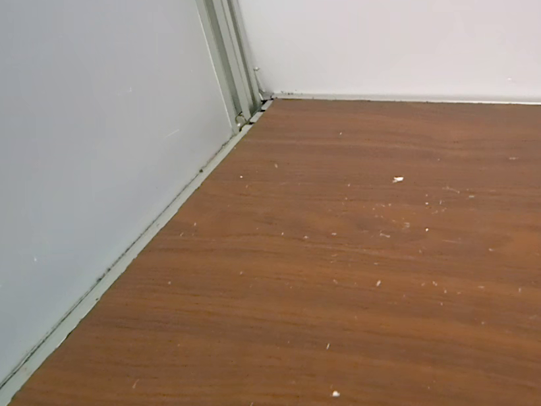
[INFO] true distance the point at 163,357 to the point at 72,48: 22 cm
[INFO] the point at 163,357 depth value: 27 cm
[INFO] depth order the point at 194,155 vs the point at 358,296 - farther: the point at 194,155
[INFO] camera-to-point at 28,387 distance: 28 cm
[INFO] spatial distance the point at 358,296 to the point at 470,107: 25 cm
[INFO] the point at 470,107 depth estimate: 41 cm
